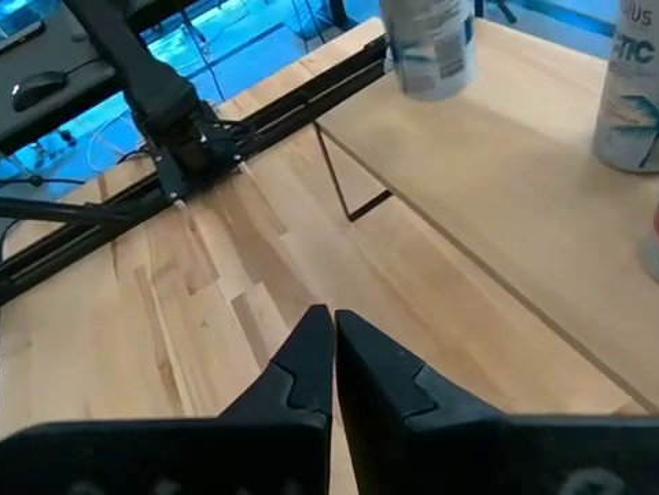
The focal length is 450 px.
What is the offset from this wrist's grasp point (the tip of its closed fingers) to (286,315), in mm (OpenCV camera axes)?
(-51, 55, 371)

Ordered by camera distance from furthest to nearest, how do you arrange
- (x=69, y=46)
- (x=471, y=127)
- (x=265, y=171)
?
1. (x=69, y=46)
2. (x=265, y=171)
3. (x=471, y=127)

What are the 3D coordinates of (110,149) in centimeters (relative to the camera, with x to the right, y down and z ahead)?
(-129.9, -58.2, 254.8)

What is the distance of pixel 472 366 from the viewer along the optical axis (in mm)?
396

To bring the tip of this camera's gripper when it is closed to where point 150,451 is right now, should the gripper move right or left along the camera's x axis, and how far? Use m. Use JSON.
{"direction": "left", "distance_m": 0.017}

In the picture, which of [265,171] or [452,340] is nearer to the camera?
[452,340]

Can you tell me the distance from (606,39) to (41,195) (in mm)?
2910

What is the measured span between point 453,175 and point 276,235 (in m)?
0.276

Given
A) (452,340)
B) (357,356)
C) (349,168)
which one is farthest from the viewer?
(349,168)

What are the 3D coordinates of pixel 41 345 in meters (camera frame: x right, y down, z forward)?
(-0.376, 0.128, 0.553)

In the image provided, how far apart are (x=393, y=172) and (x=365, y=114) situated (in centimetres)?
8.5

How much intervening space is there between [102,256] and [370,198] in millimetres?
397

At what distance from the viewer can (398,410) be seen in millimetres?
61

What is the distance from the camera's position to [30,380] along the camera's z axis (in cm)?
52.2

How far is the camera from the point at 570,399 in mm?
360

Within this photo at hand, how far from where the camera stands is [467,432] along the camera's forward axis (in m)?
0.042

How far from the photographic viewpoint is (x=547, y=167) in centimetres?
31.5

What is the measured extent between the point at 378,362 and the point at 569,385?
0.355 metres

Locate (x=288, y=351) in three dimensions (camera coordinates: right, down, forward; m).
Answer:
(-0.007, 0.018, 0.078)

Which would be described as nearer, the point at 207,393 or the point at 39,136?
the point at 207,393

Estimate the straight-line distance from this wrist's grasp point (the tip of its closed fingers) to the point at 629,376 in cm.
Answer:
18.9

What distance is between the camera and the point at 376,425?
0.070 metres

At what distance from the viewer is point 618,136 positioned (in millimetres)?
281

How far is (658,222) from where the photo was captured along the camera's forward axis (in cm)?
23.1

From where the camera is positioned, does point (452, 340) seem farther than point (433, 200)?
Yes

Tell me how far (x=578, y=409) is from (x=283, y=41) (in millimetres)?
2773

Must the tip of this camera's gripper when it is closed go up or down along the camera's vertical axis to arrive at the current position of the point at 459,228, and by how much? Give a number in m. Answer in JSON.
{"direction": "up", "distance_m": 0.031}
